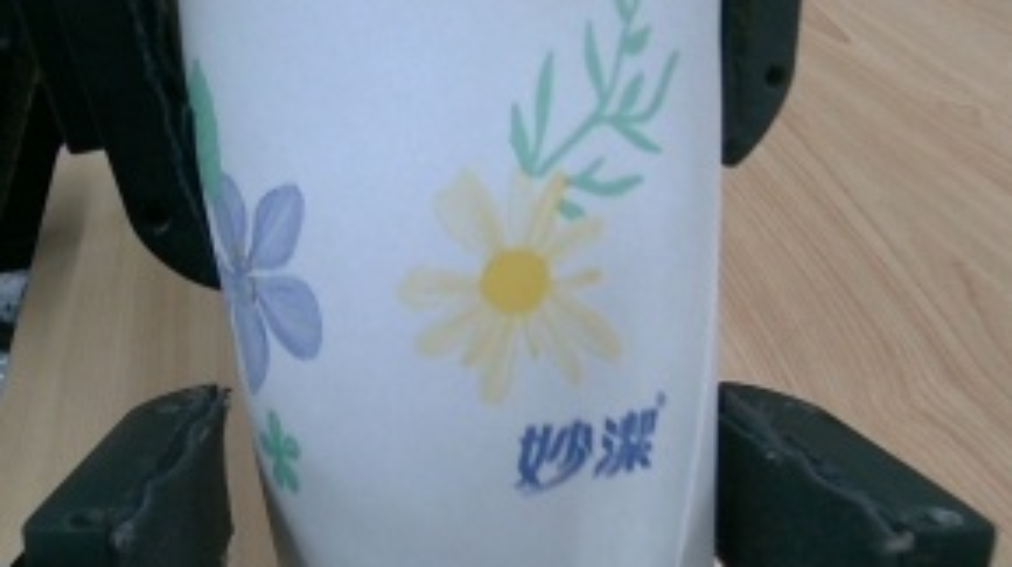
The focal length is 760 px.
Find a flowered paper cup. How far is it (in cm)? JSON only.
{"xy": [460, 124], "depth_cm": 6.8}
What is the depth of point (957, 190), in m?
0.28
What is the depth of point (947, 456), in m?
0.21
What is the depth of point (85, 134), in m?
0.09
